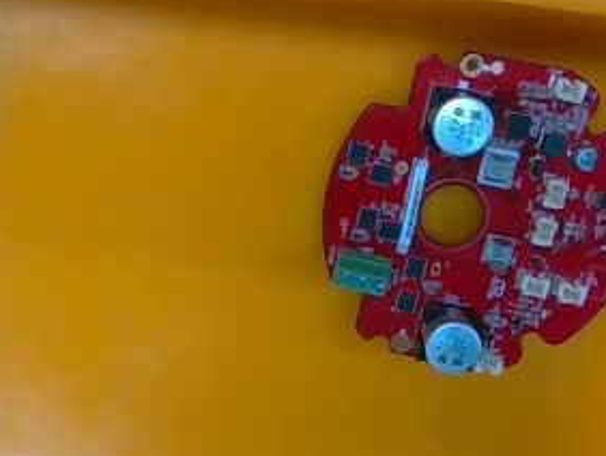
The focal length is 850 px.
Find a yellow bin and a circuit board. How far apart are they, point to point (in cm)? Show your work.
Yellow bin: at (61, 50), depth ≈ 23.2 cm
Circuit board: at (559, 222), depth ≈ 24.3 cm
Difference across the image ≈ 14.9 cm
Depth difference = 24.3 - 23.2 = 1.1 cm
Total distance = sqrt(difference across the image^2 + depth difference^2) = sqrt(14.9^2 + 1.1^2) = 14.9 cm
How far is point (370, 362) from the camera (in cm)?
27.1
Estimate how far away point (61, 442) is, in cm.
27.6
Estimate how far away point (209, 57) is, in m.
0.235
